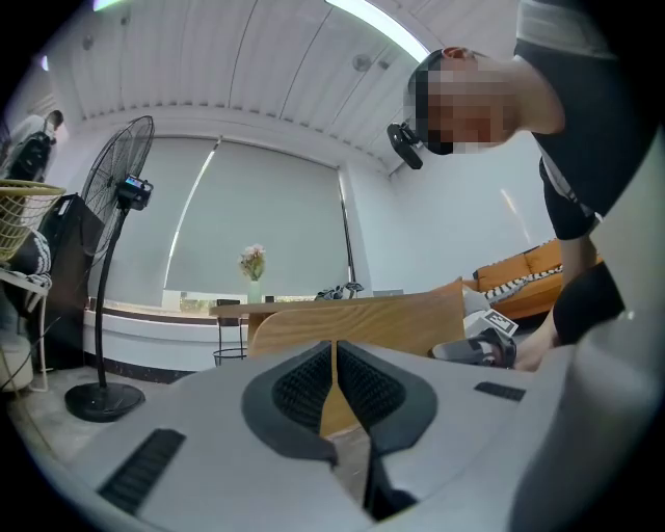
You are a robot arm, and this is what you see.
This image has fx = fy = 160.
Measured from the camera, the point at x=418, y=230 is 211.8 cm away.
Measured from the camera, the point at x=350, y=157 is 212.0 cm away.
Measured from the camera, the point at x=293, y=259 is 145.1 cm away.
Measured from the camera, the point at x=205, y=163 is 125.0 cm away.
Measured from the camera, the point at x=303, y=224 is 162.5 cm away.
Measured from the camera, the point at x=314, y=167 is 200.4 cm away.
